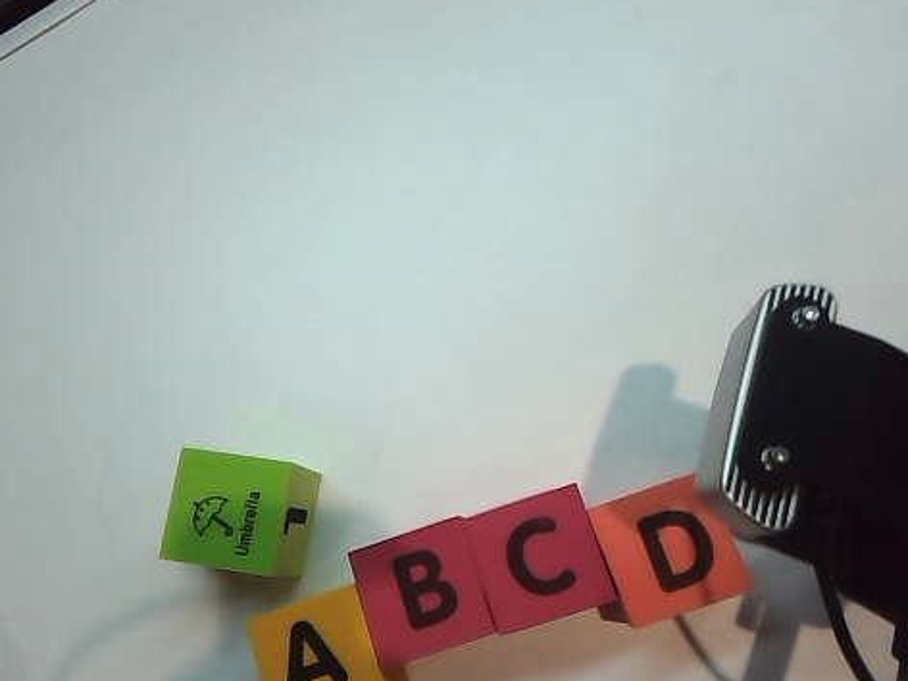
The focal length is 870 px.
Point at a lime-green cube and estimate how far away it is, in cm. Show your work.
Location: (241, 512)
Opposite edges: (170, 502), (313, 525)
Size in the image = √((313 - 170)² + (525 - 502)²) = 145 px
Real size ≈ 6.7 cm
Distance from the camera = focal length · real size / size in the image = 870 · 6.7 / 145 = 40.2 cm
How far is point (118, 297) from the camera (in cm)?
46.7
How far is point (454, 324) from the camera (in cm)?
43.5
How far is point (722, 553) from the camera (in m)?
0.334
